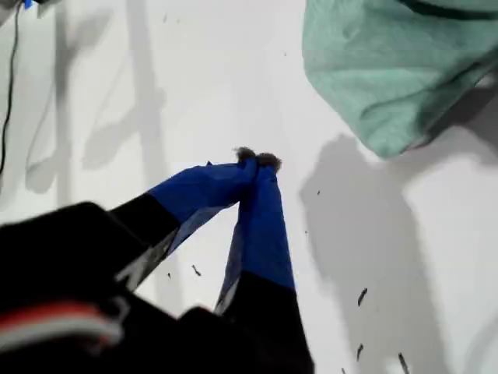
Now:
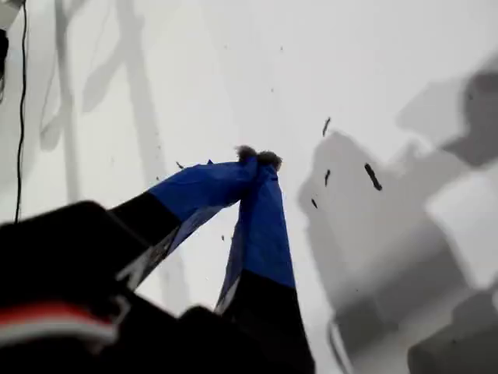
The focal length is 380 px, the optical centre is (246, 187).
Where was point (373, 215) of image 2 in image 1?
out of view
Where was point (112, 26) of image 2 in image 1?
[128, 100]
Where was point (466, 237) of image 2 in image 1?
out of view
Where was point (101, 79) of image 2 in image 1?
[109, 147]
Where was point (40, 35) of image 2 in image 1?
[34, 64]
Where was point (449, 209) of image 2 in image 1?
out of view
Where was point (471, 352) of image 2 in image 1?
out of view
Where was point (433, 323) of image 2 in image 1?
out of view
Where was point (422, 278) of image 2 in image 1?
out of view
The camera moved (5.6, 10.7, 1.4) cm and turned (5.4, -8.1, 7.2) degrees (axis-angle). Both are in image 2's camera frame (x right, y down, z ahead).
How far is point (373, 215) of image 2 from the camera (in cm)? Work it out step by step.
Same point in image 1: out of view, so can't triangulate
Estimated depth ≈ 19.0 cm
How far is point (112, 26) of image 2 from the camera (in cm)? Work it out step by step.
Same point in image 1: (128, 100)
Lens distortion: small
Corrected for the turn = (128, 100) rotated by (-5.4, 8.1, -7.2) degrees = (179, 151)
Disparity in y = 151 - 26 = 125 px
Pixels from centre = 151 - 187 = -36 px
Depth = (focal length · move down - pixels from centre · move ahead) / disparity = (380 · 10.7 - (-36) · 1.4) / 125 = (4066 - (-50.4)) / 125 = 4116.4 / 125 = 32.9 cm
